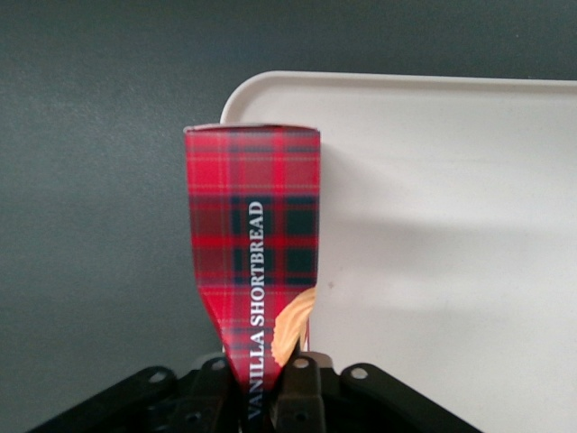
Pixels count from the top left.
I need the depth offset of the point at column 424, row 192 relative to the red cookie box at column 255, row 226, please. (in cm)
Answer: approx. 12.5 centimetres
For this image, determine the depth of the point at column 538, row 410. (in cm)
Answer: approx. 25.3 centimetres
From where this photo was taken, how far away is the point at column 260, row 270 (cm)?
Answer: approx. 10.8 centimetres
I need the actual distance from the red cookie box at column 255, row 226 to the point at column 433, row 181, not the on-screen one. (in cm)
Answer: approx. 16.5 centimetres
